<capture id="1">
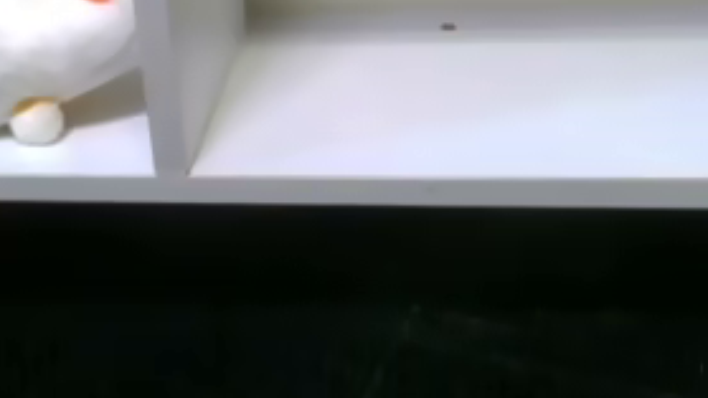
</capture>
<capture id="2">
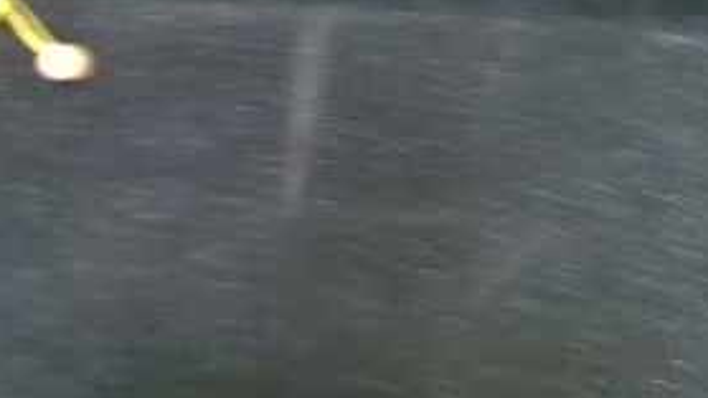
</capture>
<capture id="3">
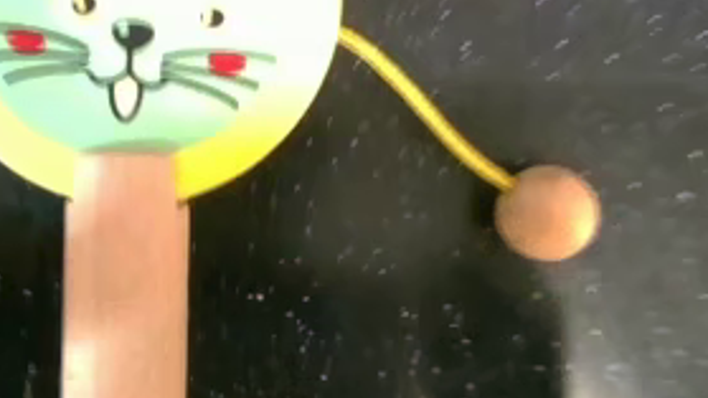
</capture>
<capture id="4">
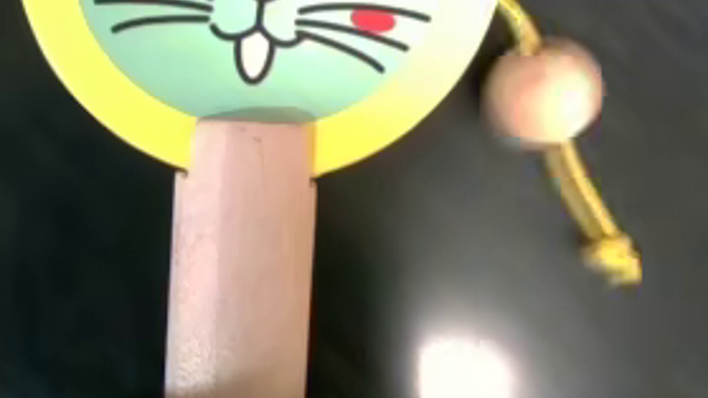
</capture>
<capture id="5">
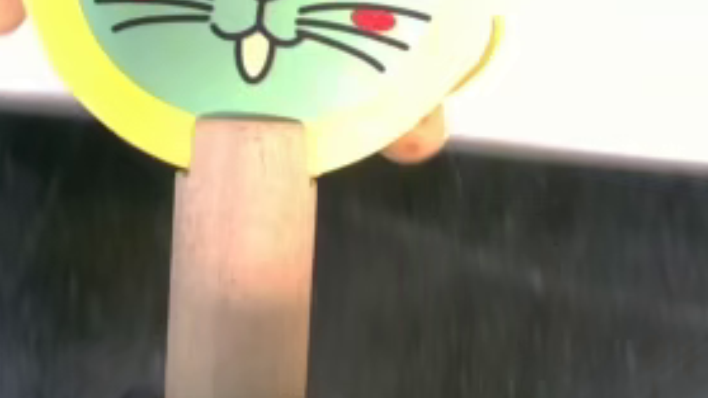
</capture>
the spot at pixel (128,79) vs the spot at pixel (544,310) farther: the spot at pixel (544,310)
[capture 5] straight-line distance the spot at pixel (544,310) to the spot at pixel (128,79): 21.9 cm
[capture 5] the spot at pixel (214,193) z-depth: 8.5 cm
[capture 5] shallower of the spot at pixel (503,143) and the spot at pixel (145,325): the spot at pixel (503,143)
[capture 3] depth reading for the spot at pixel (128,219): 8.8 cm
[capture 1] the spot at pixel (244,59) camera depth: 40.9 cm
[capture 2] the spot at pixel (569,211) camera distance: 25.8 cm
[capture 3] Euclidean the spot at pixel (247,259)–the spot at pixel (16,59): 3.7 cm
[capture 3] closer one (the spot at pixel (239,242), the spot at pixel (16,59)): the spot at pixel (16,59)
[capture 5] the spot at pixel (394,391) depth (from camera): 25.8 cm
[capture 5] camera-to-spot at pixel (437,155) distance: 27.1 cm
